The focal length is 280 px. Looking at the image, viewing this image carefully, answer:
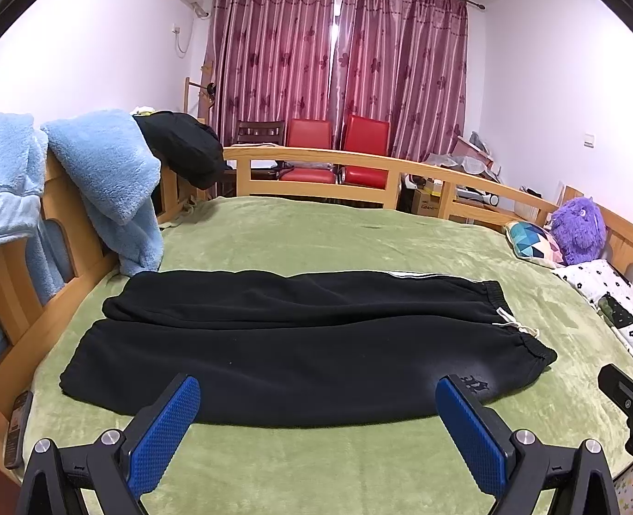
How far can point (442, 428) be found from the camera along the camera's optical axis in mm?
328

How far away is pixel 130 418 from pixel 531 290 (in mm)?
1103

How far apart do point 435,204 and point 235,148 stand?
1.43 meters

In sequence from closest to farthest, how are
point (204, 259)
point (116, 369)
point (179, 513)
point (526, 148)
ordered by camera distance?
point (179, 513), point (116, 369), point (204, 259), point (526, 148)

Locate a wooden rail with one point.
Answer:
(369, 168)

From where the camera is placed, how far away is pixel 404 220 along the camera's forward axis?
116.0cm

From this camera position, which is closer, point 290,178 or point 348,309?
point 348,309

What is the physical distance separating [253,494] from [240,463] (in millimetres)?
44

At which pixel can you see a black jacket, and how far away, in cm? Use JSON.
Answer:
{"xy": [184, 145], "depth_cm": 77.5}

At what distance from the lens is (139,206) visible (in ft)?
1.80

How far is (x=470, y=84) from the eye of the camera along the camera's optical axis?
6.960 feet

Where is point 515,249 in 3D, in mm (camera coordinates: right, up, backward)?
(891, 67, -1058)

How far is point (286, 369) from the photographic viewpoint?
0.41 metres

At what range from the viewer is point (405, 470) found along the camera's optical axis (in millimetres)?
269

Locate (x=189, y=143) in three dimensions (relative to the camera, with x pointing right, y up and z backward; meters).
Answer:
(-0.394, 0.372, -0.784)

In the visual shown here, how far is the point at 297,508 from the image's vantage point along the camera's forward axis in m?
0.22

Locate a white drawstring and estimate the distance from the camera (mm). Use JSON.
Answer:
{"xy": [515, 323], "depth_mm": 541}

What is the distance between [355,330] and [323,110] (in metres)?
2.27

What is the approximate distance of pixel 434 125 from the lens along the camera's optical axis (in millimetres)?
2316

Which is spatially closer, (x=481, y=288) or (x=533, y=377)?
(x=533, y=377)

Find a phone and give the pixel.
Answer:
(18,430)

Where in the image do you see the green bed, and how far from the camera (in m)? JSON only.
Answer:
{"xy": [323, 492], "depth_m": 0.242}
